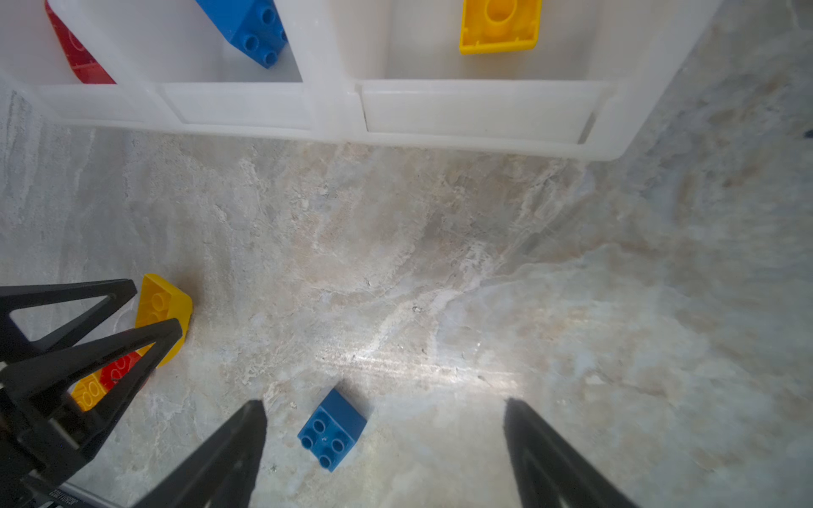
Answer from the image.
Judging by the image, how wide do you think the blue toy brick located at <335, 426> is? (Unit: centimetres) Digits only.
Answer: 3.1
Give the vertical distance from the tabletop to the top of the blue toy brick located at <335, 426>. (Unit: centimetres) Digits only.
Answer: 2.3
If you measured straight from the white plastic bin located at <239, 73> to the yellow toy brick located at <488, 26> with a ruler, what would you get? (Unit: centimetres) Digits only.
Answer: 16.0
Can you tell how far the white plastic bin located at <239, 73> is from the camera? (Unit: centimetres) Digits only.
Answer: 19.2
